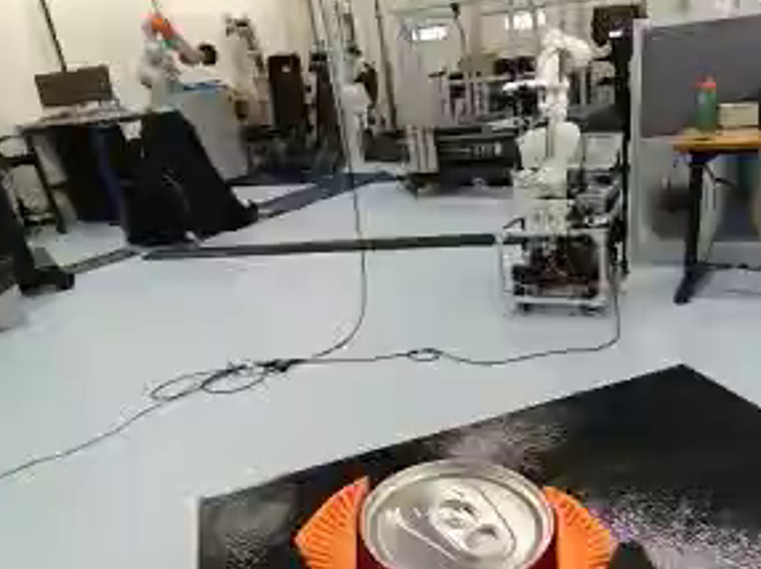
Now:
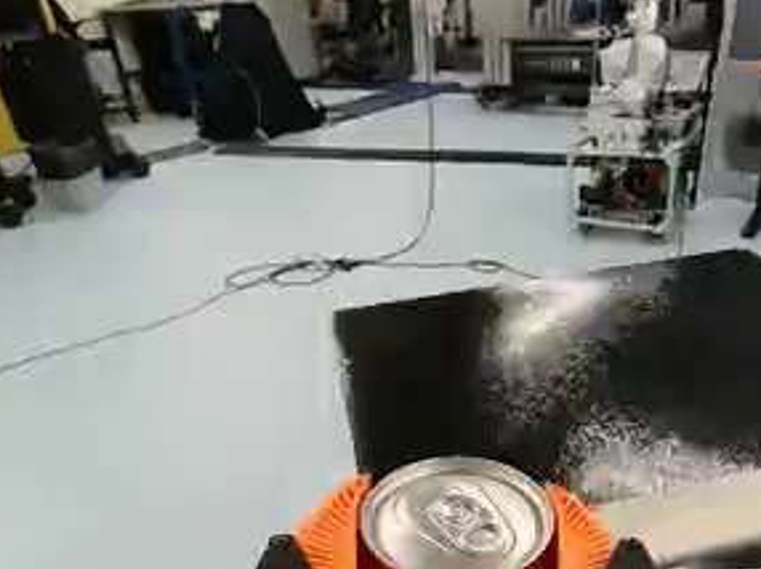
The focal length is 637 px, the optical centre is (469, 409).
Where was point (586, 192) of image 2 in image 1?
[519, 271]
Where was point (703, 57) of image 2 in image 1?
[617, 136]
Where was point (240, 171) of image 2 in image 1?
[169, 276]
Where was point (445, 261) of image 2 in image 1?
[382, 354]
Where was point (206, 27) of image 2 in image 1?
[132, 137]
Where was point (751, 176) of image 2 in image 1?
[677, 243]
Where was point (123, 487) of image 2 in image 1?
out of view
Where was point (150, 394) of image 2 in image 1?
[64, 533]
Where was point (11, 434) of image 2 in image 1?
out of view
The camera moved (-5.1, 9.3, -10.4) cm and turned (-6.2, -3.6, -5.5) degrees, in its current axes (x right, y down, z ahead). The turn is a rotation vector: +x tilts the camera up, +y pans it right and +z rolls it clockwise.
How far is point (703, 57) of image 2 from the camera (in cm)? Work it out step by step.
Match in image 1: (617, 136)
Lens distortion: small
Corrected for the turn = (617, 136) rotated by (6.2, 3.6, 5.5) degrees = (700, 63)
Shift in y = 63 - 57 = 6 px, too small to triangulate
Depth ≈ 284.4 cm
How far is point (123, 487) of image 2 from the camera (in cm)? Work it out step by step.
Match in image 1: out of view, so can't triangulate
Depth ≈ 163.3 cm
